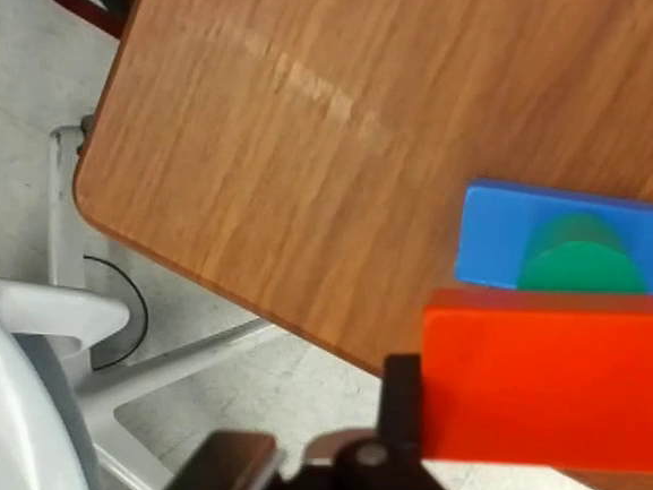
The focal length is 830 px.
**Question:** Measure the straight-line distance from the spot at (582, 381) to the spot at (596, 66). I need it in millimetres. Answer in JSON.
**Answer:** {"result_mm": 134}

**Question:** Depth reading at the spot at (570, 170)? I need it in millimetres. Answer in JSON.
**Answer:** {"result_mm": 249}

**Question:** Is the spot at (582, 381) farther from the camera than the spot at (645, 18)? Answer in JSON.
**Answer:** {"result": false}

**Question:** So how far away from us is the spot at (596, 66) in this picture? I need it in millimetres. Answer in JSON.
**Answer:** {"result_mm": 243}

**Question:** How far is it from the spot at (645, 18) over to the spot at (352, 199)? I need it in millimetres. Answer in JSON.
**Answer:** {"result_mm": 104}

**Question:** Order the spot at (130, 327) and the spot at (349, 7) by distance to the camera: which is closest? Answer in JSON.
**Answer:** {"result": "spot at (349, 7)"}

